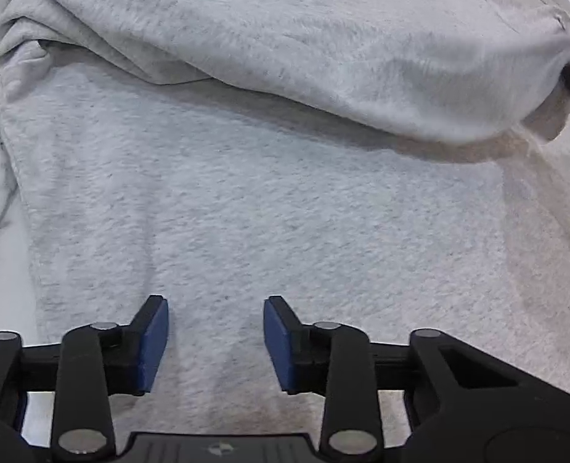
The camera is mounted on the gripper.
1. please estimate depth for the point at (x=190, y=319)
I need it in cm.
16.9 cm
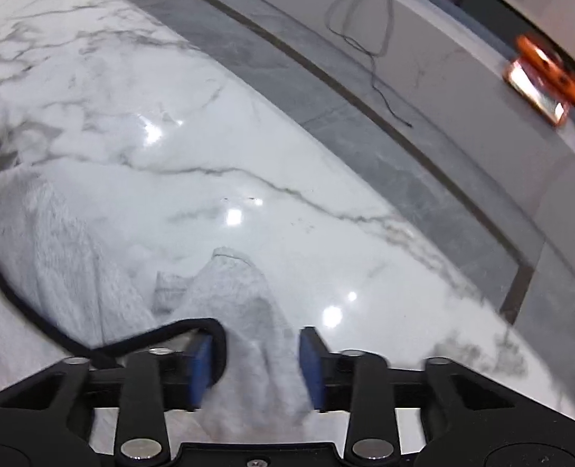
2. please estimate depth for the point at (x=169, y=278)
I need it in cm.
27.9 cm
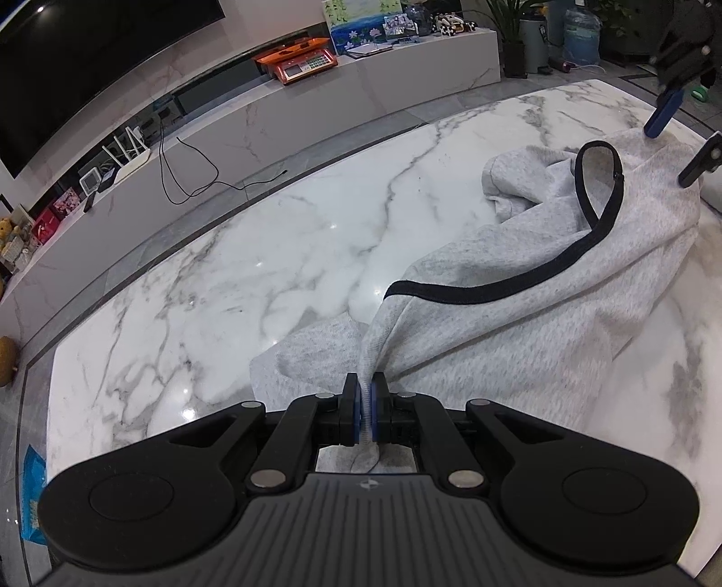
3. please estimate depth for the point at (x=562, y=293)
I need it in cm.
16.8 cm
